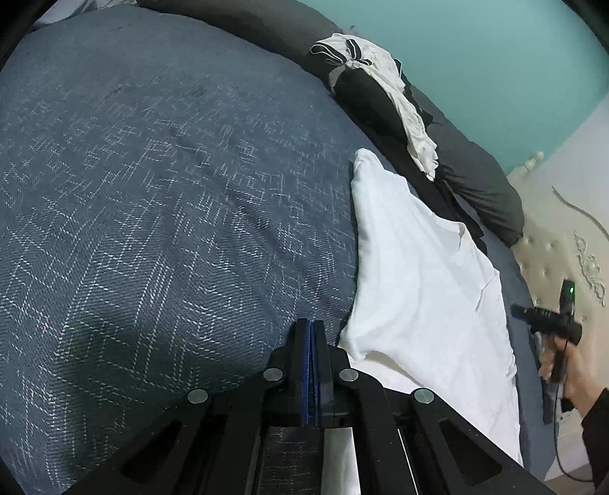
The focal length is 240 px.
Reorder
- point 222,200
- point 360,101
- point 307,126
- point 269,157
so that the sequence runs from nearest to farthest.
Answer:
point 222,200 < point 269,157 < point 307,126 < point 360,101

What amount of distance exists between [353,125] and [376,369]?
1.340 feet

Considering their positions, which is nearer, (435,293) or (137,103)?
(137,103)

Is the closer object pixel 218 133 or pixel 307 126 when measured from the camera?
pixel 218 133

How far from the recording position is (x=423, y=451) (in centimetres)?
4.1

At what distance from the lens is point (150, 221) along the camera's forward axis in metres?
0.095

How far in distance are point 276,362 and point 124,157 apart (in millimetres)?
132

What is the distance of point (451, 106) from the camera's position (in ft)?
2.482

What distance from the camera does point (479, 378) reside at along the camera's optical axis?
0.172 meters

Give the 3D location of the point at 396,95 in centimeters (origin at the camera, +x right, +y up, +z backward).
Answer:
(19.4, 32.8, -41.7)

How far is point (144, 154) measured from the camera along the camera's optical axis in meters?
0.112

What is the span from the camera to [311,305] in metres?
0.123

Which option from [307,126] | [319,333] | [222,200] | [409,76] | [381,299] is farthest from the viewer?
[409,76]

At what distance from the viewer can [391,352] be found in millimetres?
131

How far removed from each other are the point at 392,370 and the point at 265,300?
0.090 meters

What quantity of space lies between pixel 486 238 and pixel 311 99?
0.710 metres

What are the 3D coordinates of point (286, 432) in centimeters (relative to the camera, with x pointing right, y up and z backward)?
(-0.8, -7.6, -7.8)

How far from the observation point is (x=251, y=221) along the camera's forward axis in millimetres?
131

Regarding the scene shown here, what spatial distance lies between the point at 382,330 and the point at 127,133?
20.4 centimetres

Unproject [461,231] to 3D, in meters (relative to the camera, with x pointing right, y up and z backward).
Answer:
(0.292, 0.034, -0.383)

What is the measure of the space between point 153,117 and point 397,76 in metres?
0.640

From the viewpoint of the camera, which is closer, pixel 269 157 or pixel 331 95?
pixel 269 157

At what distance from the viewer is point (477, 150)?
0.718 m
